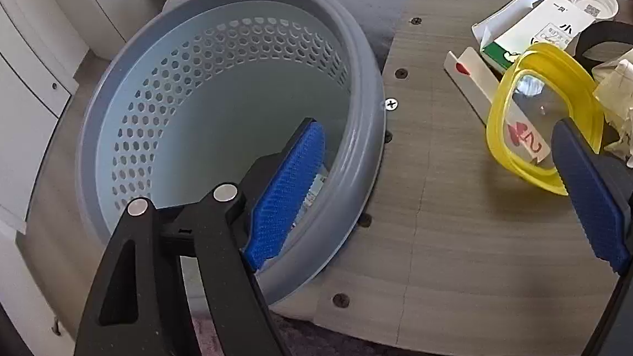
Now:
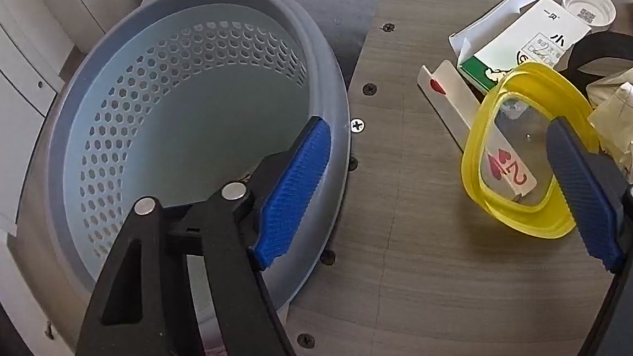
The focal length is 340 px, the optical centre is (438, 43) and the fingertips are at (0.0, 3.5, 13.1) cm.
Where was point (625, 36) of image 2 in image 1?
[624, 24]
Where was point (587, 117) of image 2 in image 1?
[593, 92]
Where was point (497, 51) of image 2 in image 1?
[514, 38]
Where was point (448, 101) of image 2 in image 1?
[472, 80]
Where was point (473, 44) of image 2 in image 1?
[492, 32]
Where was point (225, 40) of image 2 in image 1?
[259, 36]
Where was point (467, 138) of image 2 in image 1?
[489, 112]
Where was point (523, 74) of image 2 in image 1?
[536, 53]
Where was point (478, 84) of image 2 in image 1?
[497, 66]
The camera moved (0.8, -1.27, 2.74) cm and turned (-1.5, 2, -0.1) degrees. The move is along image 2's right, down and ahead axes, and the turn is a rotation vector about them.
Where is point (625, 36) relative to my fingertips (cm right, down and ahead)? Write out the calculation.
In image 1: (624, 24)
Lens distortion: too large to triangulate
Estimated depth ~ 16.8 cm
Right of the camera ~ 10.4 cm
Down from the camera ~ -0.4 cm
Offset = (right, down, depth) - fingertips = (10.4, -0.4, 16.8) - (0.0, 3.5, 13.1) = (10.4, -3.9, 3.7) cm
Would the fingertips close on that exact spot? no
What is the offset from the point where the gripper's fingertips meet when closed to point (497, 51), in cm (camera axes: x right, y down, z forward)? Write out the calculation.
In image 1: (514, 38)
Lens distortion: small
With the camera's turn undone = (514, 38) rotated by (1.5, -2, 0.1) degrees = (502, 29)
Disparity in y = 29 - 51 = -22 px
Pixels from centre = 29 - 43 = -14 px
Depth = (focal length * move down - pixels from centre * move ahead) / disparity = (340 * (-1.27) - (-14) * 2.74) / (-22) = (-431.8 - (-38.36)) / (-22) = -393.44 / (-22) = 17.9 cm
Right of the camera = (x - centre x) * depth / focal length = (497 - 438) * 17.9 / 340 = 3.1 cm
Down from the camera = (y - centre y) * depth / focal length = (51 - 43) * 17.9 / 340 = 0.4 cm
Offset = (right, down, depth) - fingertips = (3.1, 0.4, 17.9) - (0.0, 3.5, 13.1) = (3.1, -3.1, 4.8) cm
Would the fingertips close on that exact spot? no
